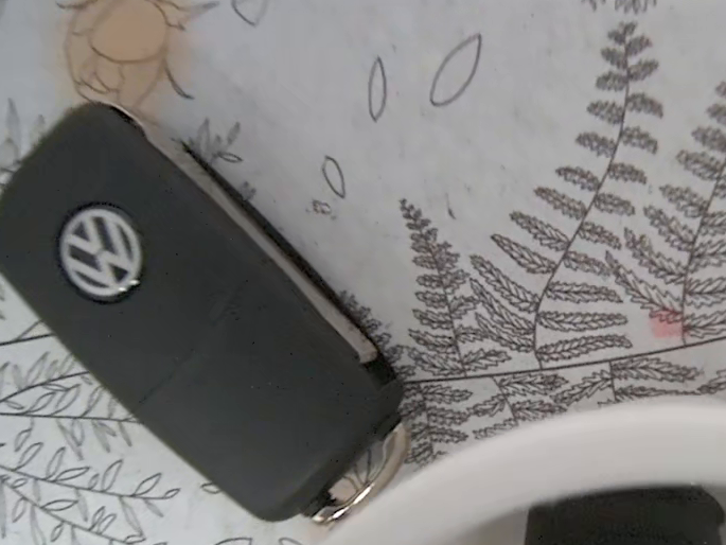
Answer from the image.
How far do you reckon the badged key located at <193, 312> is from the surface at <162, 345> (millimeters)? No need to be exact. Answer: That's roughly 7 mm.
